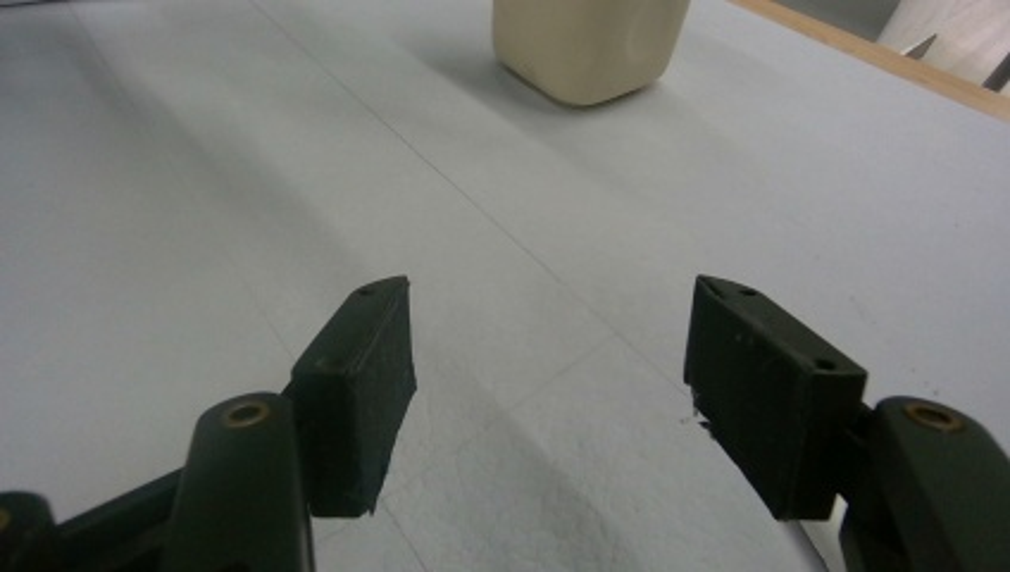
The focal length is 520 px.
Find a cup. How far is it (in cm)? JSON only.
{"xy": [589, 41], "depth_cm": 23.4}
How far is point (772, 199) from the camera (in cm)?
23.3
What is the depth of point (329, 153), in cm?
23.0
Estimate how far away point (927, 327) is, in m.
0.19
